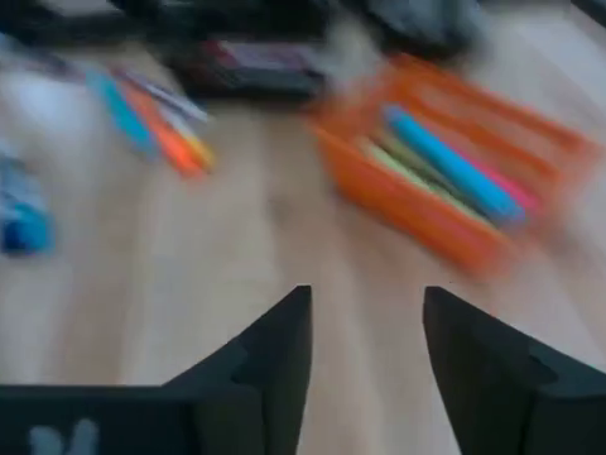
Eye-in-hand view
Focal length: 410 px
**Looking at this photo, is point (581, 206) farther from the camera than point (471, 77)? Return a boolean.**
false

**Tell me the distance between point (71, 176) and point (147, 253). Use centimeters.**
11.2 cm

**Estimate the distance from the camera to point (220, 298). Use centimeters.**
25.4 cm

**How much distance separates the camera from point (87, 297) in centimeters?**
26.2 cm

**Say which is more distant from the camera: point (71, 176) or point (147, 253).**
point (71, 176)

